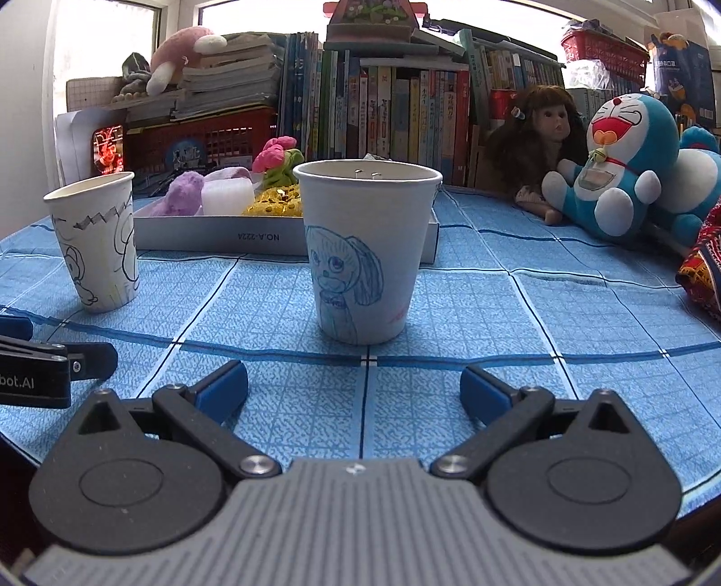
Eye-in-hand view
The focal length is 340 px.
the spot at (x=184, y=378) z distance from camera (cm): 14.9
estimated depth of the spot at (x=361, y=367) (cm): 16.3
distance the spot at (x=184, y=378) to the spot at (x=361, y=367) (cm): 9.0
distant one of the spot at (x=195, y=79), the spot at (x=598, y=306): spot at (x=195, y=79)
